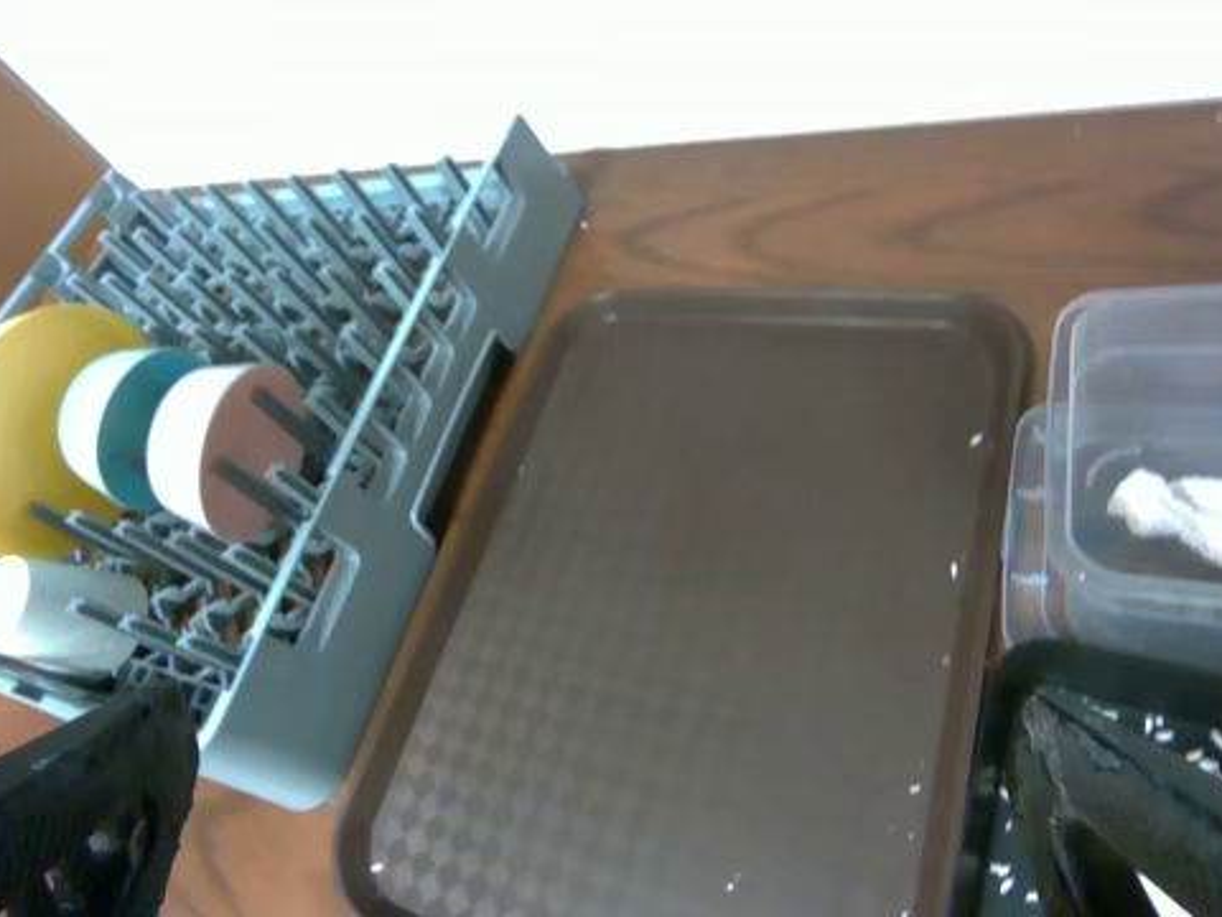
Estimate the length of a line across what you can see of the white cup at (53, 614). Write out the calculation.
Real size: about 6.5 cm
Opposite edges: (43, 665), (64, 563)
Apparent size = sqrt((64 - 43)^2 + (665 - 563)^2) = 104 px
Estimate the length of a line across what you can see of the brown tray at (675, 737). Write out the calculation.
Real size: about 30.7 cm
Opposite edges: (434, 604), (991, 604)
Apparent size = 991 - 434 = 557 px
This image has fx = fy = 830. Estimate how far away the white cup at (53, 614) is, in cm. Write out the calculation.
Depth = focal length * real size / apparent size = 830 * 6.5 / 104 = 51.9 cm
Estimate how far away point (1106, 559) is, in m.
0.37
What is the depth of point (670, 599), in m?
0.45
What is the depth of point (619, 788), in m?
0.41
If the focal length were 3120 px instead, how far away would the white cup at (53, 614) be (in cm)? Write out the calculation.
Depth = focal length * real size / apparent size = 3120 * 6.5 / 104 = 195.0 cm
